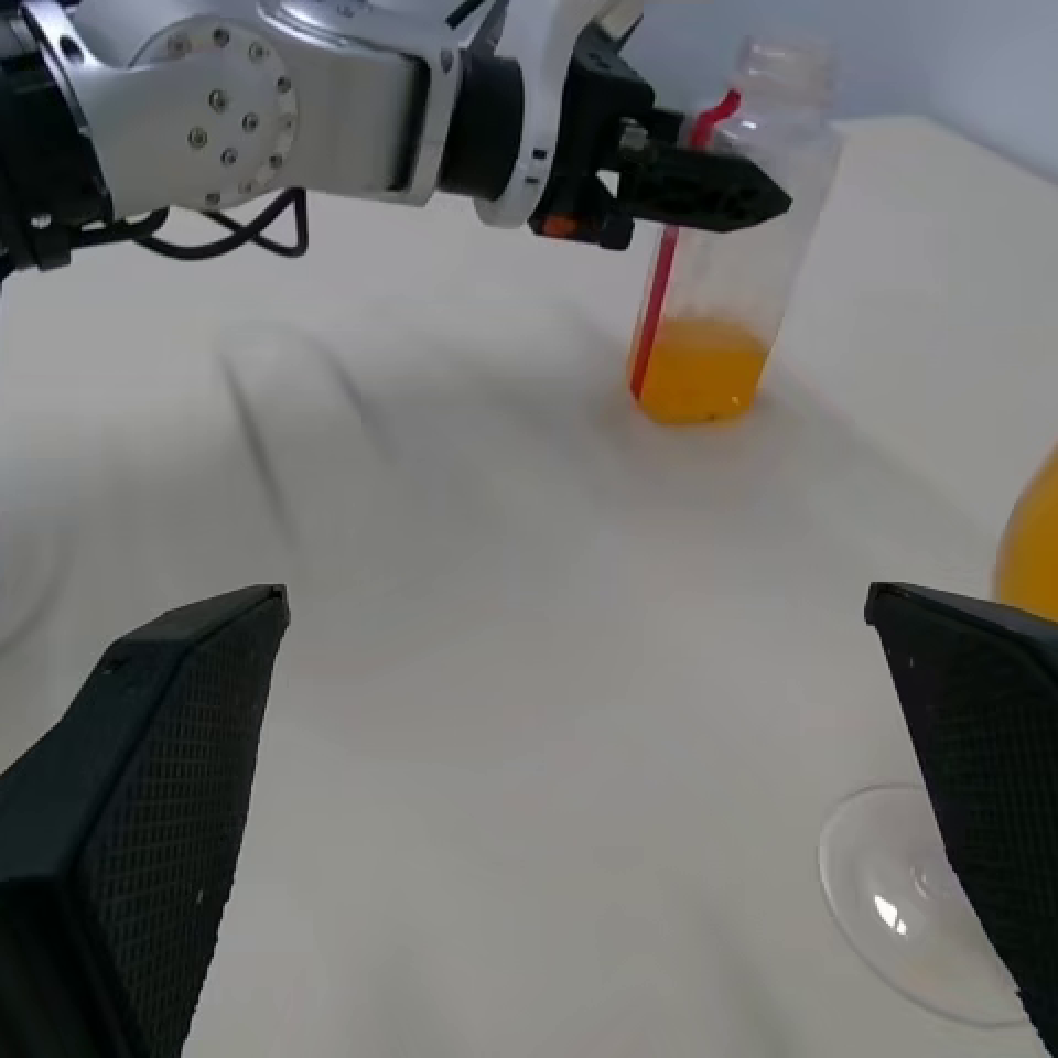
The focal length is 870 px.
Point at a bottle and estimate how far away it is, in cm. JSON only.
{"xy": [719, 287], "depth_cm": 36.2}
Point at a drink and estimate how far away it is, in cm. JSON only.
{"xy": [706, 364], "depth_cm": 38.6}
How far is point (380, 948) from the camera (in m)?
0.215
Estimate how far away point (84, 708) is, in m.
0.069
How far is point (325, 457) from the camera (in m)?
0.365
